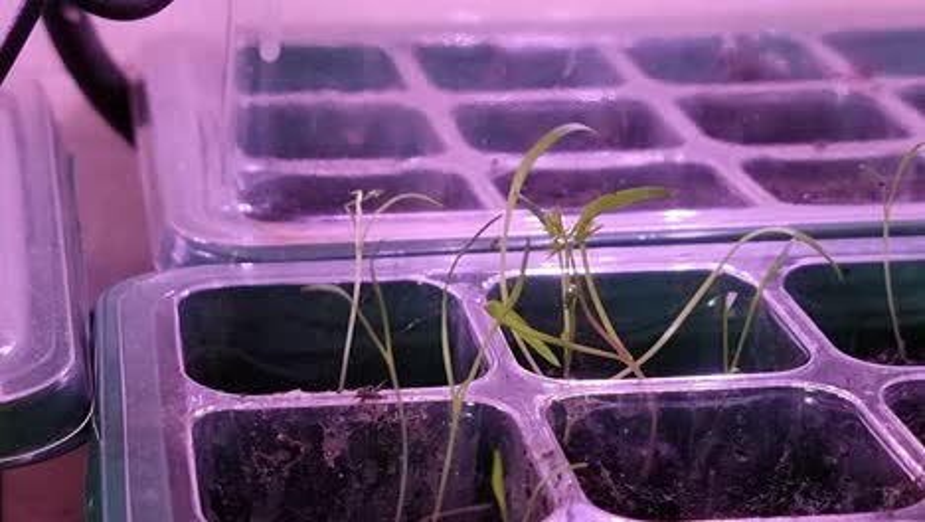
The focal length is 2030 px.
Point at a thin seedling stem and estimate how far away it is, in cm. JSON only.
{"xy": [716, 277], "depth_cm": 27.4}
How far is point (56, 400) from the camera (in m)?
0.238
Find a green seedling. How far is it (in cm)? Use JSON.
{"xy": [564, 260], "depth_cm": 27.0}
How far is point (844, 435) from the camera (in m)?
0.253
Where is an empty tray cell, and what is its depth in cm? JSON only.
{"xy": [651, 321], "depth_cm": 27.9}
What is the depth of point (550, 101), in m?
0.352
